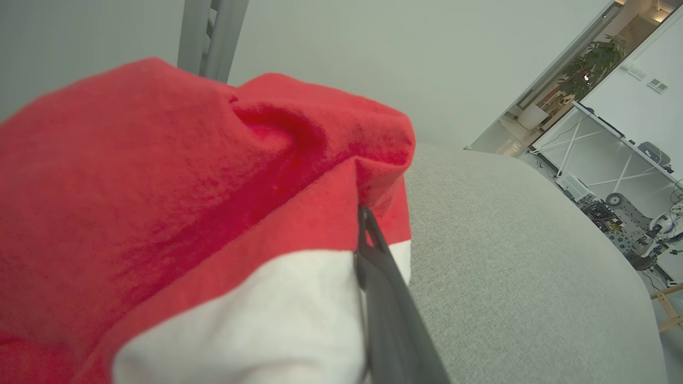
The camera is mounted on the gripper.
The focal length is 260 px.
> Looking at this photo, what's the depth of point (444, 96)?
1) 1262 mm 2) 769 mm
2)
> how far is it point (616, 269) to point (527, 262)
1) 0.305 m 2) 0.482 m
1)
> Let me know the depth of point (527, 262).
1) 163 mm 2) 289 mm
2)
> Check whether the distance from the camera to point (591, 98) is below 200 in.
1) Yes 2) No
1)
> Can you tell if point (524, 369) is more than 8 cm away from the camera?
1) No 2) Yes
2)
